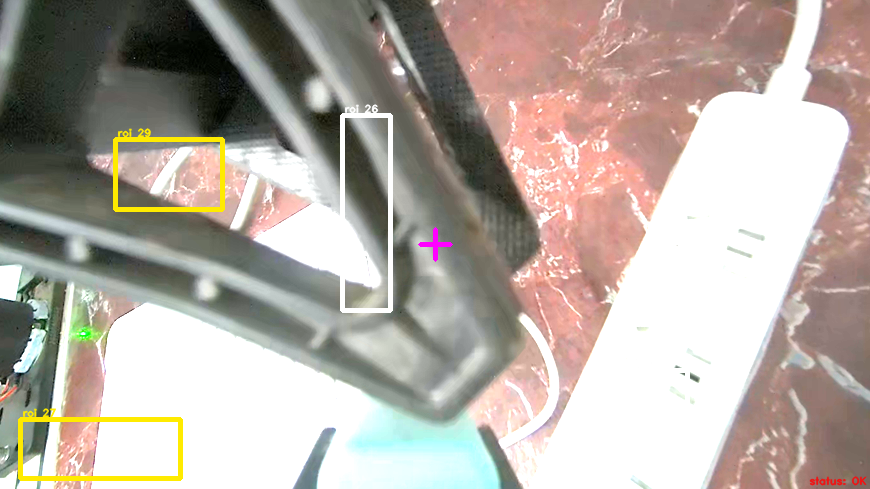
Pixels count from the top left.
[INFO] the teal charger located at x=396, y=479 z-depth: 5.9 cm
